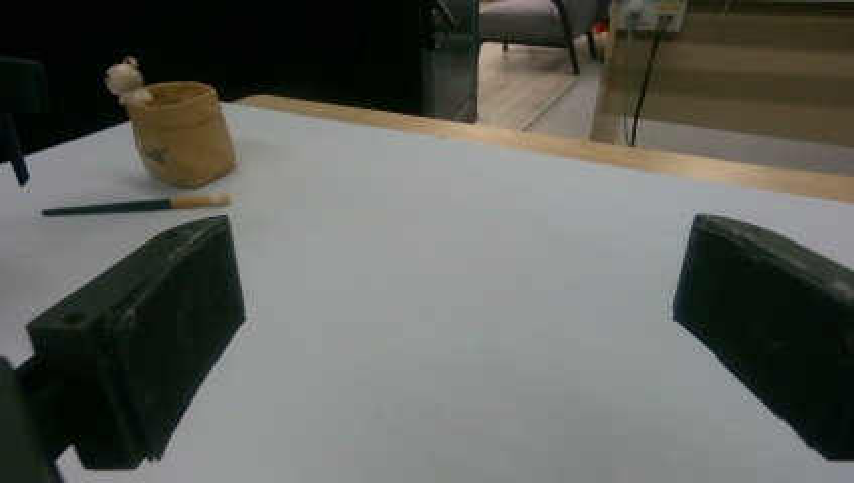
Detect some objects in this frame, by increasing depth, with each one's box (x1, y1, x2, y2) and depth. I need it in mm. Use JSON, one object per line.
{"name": "small bear figurine", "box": [105, 56, 153, 105], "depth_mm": 360}
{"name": "paintbrush", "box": [42, 195, 232, 217], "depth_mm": 366}

